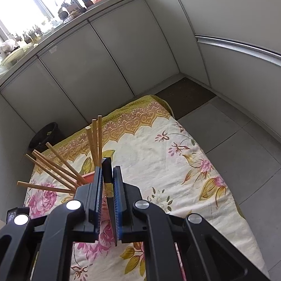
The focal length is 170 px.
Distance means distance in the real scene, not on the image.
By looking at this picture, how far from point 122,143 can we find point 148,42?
831mm

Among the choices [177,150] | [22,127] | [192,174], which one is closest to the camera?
[192,174]

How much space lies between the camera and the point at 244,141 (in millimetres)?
691

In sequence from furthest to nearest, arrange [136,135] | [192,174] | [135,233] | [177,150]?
[136,135] > [177,150] > [192,174] > [135,233]

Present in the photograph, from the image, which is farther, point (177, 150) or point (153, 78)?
point (153, 78)

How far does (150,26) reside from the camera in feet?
3.134

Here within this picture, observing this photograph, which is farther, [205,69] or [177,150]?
[205,69]

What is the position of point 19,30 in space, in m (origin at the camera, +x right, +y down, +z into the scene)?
(-1.133, -1.092, 1.087)

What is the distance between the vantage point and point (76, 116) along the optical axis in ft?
3.844

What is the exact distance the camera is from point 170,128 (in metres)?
0.493

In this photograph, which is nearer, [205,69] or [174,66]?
[205,69]

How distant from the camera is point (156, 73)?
1172 mm

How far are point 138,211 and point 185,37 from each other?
0.980 metres

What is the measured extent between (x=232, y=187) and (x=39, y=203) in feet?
2.367

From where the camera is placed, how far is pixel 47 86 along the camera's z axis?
3.207 feet

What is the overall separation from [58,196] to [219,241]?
21.22 inches

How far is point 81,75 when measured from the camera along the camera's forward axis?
1016mm

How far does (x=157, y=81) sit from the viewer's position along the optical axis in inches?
47.88

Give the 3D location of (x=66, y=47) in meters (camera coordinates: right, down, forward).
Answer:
(-0.447, -0.592, 0.877)

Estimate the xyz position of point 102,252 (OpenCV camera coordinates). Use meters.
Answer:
(-0.071, 0.248, 0.306)

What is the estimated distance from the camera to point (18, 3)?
944 mm

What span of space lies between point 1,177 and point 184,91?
1289 mm

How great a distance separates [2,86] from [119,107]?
90.2 centimetres
